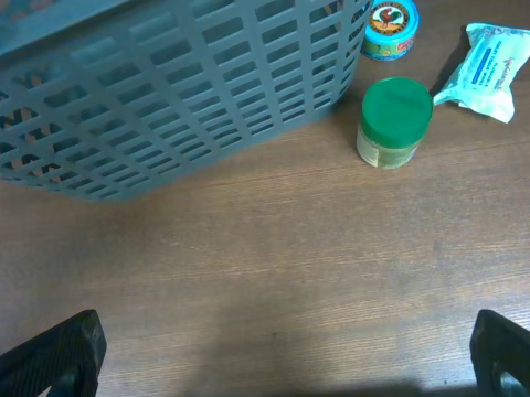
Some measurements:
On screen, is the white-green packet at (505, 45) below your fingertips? No.
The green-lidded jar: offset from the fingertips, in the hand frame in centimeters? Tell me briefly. You'd move 10.0cm right, 0.9cm up and 27.3cm forward.
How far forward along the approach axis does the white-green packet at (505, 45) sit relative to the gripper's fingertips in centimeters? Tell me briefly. 36.5cm forward.
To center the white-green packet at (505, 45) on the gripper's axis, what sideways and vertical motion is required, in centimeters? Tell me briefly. It's 24.1cm right and 6.1cm up in the gripper's frame.
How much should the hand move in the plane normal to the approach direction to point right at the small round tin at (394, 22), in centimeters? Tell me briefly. Move 12.3cm right and 8.5cm up.
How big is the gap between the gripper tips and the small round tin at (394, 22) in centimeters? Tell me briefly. 43.0cm, roughly.
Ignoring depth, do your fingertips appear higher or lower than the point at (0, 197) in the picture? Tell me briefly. In the picture, the fingertips appear lower than the point at (0, 197).
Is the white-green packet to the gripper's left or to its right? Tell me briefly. Right!
